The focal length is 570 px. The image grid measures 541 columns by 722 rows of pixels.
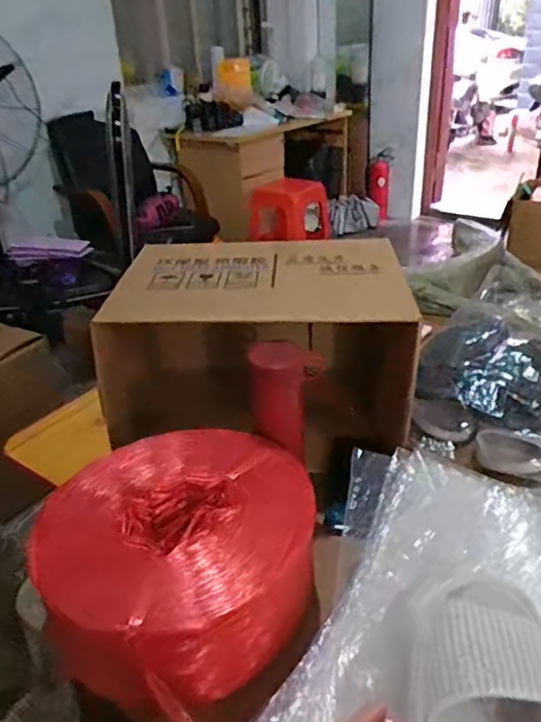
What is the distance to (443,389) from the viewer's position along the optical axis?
2.750 feet

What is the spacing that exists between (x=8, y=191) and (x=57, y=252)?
0.946 ft

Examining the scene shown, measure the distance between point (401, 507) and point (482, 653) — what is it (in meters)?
0.175

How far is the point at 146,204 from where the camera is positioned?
2707 mm

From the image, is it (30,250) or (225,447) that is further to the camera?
(30,250)

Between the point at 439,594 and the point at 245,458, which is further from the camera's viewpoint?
the point at 245,458

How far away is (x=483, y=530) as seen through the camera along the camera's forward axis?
607 mm

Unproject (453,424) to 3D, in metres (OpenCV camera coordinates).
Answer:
(0.271, 0.094, 0.851)

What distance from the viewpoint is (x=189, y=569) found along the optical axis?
1.747 ft

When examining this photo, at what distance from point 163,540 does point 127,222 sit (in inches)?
60.79

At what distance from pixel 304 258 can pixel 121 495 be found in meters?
0.436

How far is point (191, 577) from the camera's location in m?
0.528

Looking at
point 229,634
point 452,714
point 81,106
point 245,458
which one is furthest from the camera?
point 81,106

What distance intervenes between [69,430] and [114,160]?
102.0 centimetres

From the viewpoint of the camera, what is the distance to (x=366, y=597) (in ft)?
1.800

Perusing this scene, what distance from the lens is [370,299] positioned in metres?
0.740

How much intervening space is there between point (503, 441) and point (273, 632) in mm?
452

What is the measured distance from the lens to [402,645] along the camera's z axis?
1.715 ft

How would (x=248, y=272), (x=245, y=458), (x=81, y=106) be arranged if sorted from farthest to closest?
(x=81, y=106)
(x=248, y=272)
(x=245, y=458)

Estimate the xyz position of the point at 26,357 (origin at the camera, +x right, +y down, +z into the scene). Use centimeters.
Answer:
(-70.1, -1.0, 164.6)

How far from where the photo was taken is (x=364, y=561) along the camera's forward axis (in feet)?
1.889

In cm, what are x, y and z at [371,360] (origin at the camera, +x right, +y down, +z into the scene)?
(12.5, -0.1, 70.5)

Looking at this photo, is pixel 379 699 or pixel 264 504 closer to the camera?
pixel 379 699
